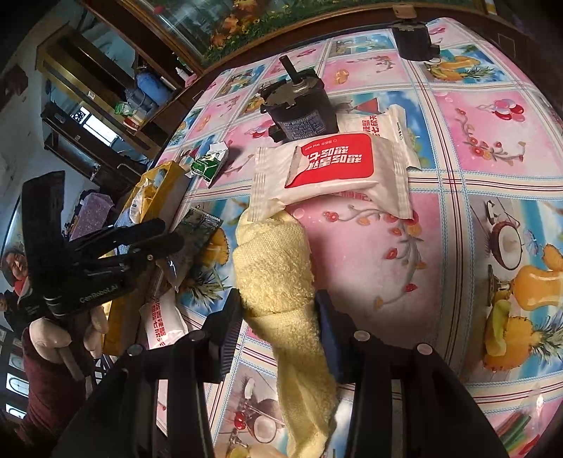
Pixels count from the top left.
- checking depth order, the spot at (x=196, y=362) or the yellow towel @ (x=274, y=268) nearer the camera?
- the spot at (x=196, y=362)
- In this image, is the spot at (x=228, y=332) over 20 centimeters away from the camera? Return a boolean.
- False
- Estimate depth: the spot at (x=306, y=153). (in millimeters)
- 148 millimeters, roughly.
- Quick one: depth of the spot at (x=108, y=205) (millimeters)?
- Depth: 2744 millimeters.
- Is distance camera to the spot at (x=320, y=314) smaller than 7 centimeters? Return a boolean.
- False
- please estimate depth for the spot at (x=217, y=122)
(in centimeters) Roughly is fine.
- Roughly 36 centimeters from the viewpoint.
